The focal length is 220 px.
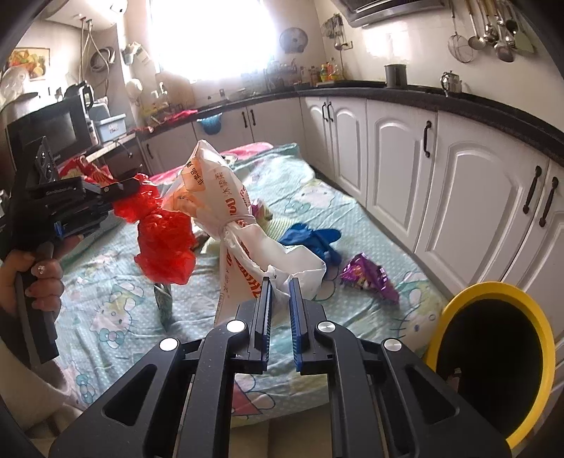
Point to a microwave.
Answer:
[49, 134]

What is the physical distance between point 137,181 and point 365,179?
41.86 inches

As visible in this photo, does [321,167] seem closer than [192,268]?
No

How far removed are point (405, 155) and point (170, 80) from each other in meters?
2.053

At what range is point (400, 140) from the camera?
2.249 ft

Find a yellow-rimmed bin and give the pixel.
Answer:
(494, 363)

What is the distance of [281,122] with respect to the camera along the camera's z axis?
1.522 meters

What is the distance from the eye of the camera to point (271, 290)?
11.5 cm

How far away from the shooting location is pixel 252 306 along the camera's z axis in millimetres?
95

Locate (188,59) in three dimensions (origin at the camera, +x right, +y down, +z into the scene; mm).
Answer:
(-886, -1654, 1449)

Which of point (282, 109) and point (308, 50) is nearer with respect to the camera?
point (282, 109)

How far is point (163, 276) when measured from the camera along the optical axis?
0.179 m

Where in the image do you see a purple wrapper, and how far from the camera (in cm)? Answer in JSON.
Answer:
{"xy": [370, 275], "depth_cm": 19.1}

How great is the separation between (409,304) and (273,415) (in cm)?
17.1

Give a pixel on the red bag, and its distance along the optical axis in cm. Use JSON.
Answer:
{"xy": [166, 243], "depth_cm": 18.1}

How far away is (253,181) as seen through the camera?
1.552ft

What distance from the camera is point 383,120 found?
28.85 inches

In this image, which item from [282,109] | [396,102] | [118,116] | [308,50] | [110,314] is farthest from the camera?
[308,50]

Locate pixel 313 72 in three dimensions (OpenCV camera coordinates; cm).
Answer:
(32.7, -153.4, 165.7)

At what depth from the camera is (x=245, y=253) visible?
142 millimetres

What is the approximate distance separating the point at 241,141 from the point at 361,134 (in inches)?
36.76
